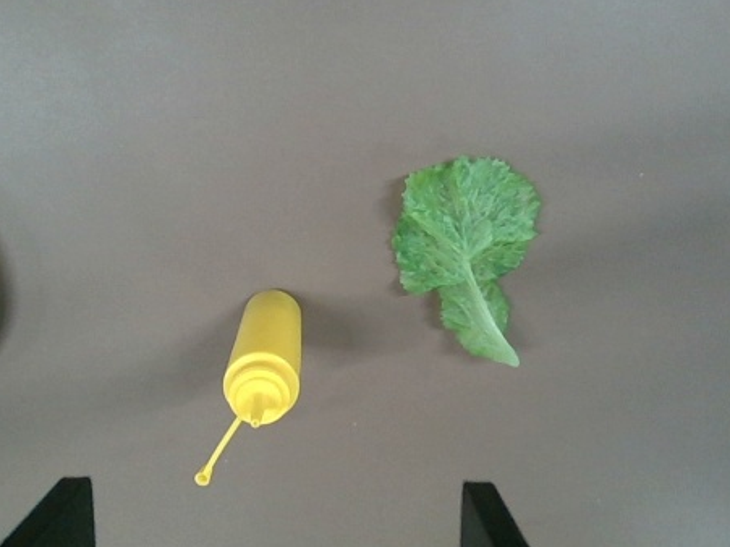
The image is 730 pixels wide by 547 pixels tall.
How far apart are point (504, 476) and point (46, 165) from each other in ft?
1.568

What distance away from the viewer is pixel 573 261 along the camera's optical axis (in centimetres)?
52.8

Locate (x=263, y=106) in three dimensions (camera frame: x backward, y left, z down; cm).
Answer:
(-47.3, 7.8, -12.8)

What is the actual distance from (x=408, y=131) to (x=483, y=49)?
81mm

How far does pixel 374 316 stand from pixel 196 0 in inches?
11.09

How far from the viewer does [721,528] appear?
61.7cm

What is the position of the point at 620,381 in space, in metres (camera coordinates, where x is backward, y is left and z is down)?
(-0.563, -0.223, 0.094)

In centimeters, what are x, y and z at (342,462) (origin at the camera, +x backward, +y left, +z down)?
(-57.0, 2.1, 17.1)

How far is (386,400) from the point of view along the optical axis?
55.4cm

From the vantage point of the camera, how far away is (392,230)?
509mm

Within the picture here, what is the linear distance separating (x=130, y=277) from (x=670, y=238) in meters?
0.445

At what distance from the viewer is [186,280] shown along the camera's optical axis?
1.669ft

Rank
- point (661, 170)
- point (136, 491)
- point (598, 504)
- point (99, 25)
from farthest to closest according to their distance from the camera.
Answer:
point (598, 504), point (136, 491), point (661, 170), point (99, 25)

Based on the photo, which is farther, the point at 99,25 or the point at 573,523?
the point at 573,523

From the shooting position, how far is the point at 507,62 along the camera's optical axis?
0.477 m

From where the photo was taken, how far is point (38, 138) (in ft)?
1.532

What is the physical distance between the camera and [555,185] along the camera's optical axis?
507 mm

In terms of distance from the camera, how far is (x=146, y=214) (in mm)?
490

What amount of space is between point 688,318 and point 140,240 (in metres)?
0.465

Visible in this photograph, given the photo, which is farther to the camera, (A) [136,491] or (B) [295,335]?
(A) [136,491]

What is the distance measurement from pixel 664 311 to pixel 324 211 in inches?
11.85

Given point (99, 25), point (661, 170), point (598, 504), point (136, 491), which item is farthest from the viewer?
point (598, 504)
